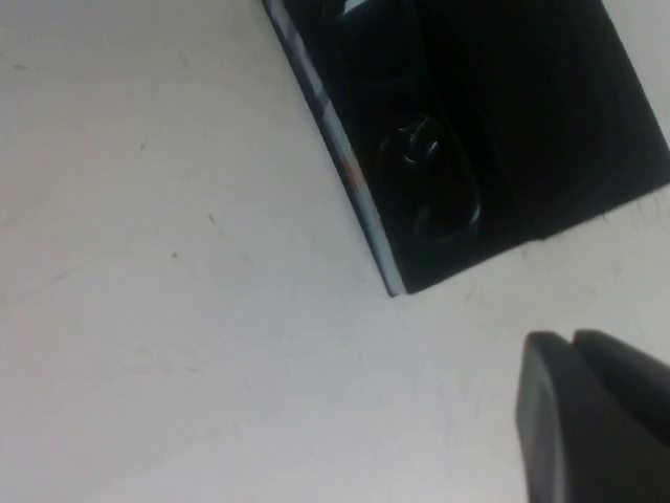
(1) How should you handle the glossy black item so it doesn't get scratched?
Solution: Grip it gently by its edges
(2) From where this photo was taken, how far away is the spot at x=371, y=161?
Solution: 277mm
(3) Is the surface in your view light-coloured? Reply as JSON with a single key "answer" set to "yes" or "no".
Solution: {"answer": "yes"}
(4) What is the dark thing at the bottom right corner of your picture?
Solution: Probably part of your own gripper
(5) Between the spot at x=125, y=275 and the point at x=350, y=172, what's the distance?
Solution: 111mm
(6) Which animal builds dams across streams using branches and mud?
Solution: The beaver
